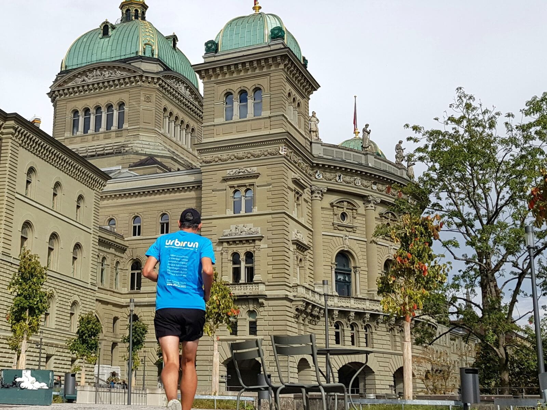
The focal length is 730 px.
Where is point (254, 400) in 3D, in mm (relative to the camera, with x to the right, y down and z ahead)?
(-597, 6255, 23469)

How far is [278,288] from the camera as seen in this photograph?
4862 cm

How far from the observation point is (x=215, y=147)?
172ft

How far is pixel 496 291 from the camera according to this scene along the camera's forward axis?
35.5m

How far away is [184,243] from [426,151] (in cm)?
3017

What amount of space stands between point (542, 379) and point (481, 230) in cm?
2111

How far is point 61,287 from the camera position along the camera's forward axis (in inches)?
1815

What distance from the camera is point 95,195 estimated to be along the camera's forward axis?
51781mm

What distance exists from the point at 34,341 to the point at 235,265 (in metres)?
14.2

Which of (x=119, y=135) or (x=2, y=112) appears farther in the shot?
(x=119, y=135)

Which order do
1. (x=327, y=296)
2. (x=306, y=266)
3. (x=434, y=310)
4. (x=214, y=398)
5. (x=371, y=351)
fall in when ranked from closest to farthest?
(x=371, y=351) < (x=214, y=398) < (x=434, y=310) < (x=327, y=296) < (x=306, y=266)

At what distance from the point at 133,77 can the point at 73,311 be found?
29.0 meters

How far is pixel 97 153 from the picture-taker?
225ft

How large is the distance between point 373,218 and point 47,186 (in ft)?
84.4

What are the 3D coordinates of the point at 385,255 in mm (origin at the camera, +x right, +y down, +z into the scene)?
(8973, 4014, 58750)

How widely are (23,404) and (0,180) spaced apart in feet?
80.3

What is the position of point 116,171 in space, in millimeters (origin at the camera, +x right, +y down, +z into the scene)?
(-13622, -2920, 63562)

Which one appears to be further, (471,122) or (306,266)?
(306,266)

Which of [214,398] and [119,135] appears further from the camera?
[119,135]

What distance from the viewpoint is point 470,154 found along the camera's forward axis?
3512 cm

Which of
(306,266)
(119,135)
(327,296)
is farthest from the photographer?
(119,135)

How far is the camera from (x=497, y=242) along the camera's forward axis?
33156 mm

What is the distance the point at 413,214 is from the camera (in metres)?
36.8
